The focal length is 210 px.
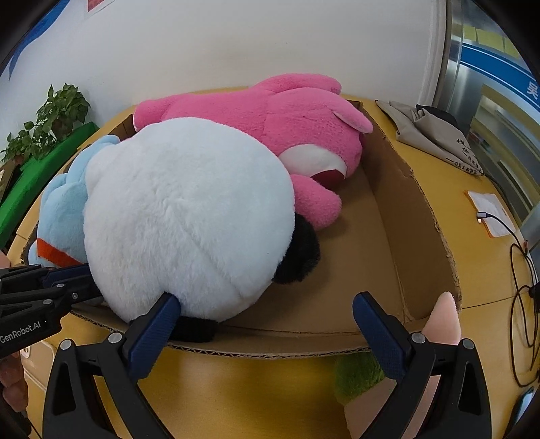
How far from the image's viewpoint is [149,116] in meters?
0.238

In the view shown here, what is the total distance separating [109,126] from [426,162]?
1035 mm

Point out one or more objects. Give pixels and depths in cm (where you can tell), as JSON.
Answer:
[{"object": "cardboard box", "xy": [419, 216], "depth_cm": 16.6}, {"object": "beige cloth bag", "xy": [435, 135]}, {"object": "potted plant", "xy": [47, 125]}]

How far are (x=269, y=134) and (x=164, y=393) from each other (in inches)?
11.21

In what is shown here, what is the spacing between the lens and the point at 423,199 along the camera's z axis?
15.8cm

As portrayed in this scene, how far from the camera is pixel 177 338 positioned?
11.1 centimetres

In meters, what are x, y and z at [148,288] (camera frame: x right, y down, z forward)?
(-0.068, 0.031, 0.105)

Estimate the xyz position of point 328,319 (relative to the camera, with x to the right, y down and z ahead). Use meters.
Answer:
(0.057, 0.079, 0.175)

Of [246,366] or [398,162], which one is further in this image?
[398,162]

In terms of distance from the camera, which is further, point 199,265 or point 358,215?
point 358,215

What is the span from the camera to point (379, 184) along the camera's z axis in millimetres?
252

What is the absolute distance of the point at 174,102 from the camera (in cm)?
23.5

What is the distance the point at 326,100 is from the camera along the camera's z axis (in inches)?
7.53

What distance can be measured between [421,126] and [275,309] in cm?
60.5

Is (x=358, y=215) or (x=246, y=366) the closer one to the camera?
(x=246, y=366)

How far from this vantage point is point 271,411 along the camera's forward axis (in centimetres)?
13.1

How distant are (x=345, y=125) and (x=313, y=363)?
240mm

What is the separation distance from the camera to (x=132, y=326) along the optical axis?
7.4 centimetres
